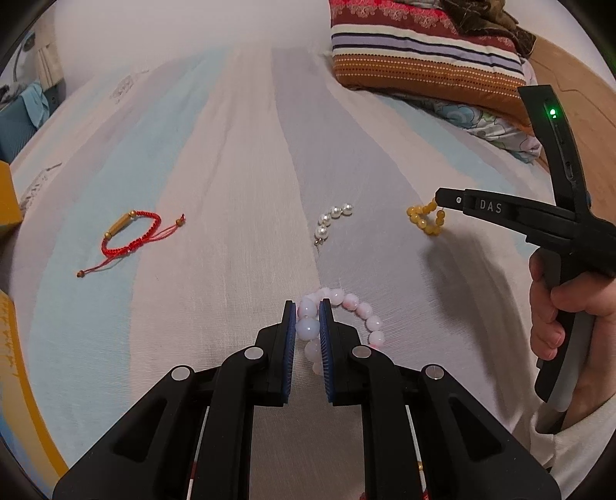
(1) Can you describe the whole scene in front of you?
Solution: Several pieces of beaded and corded jewellery are spread out on a pale striped cloth, including a red cord bracelet, a short strand of pearly beads, a small loop of yellow beads and a ring of pale pink beads. Black gripper jaws reach in from the bottom, and on the right a hand holds a black device marked 'DAS' with a green light. A patterned red, white and brown cushion or folded textile lies at the back.
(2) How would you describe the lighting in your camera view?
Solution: Soft and fairly even, with gentle shadows
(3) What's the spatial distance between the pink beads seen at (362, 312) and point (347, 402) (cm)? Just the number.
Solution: 10
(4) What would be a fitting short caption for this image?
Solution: Beaded jewellery on a striped cloth beneath a gripper
